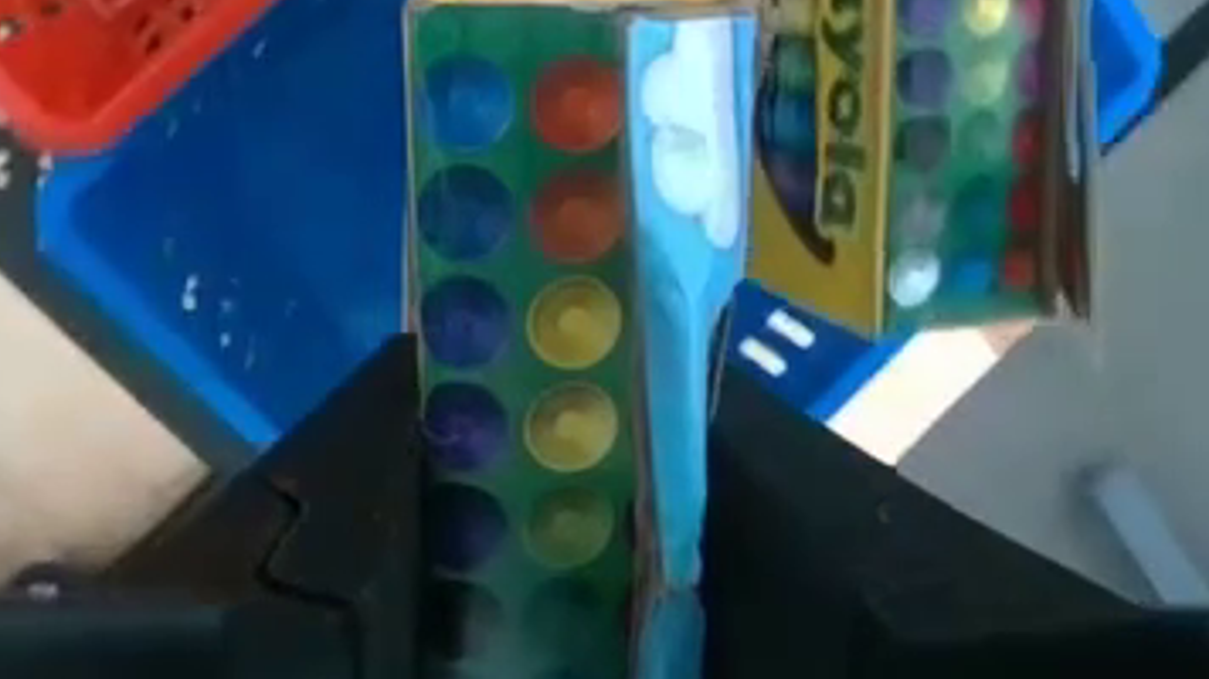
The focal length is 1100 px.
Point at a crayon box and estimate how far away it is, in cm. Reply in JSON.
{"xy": [534, 283], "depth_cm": 8.1}
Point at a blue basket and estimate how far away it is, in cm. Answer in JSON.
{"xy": [361, 218], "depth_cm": 23.0}
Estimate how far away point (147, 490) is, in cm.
35.4
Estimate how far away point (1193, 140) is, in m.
1.472
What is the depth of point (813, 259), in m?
0.143
